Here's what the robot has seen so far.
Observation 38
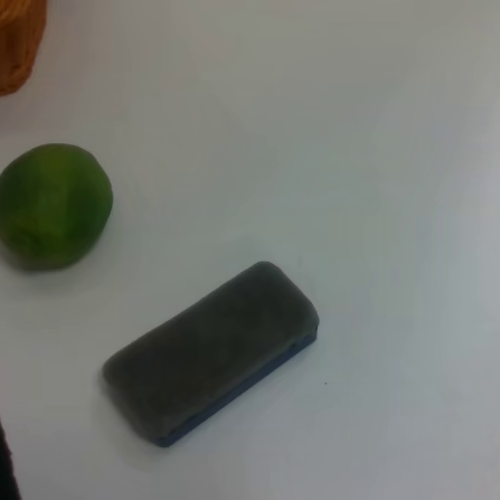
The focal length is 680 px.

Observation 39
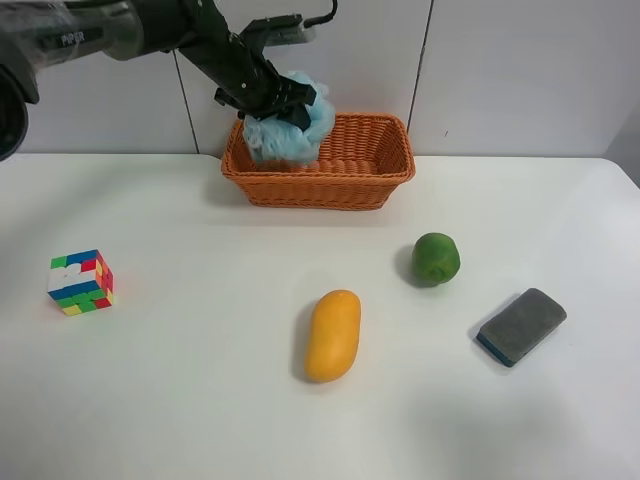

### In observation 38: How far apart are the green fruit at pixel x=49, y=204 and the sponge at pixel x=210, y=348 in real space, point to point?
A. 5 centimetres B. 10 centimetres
B

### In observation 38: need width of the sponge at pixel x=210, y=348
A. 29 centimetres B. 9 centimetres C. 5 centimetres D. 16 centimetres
C

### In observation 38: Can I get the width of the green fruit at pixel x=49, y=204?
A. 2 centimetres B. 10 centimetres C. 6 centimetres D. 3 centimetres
C

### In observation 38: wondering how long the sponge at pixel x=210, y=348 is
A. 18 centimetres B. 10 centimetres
B

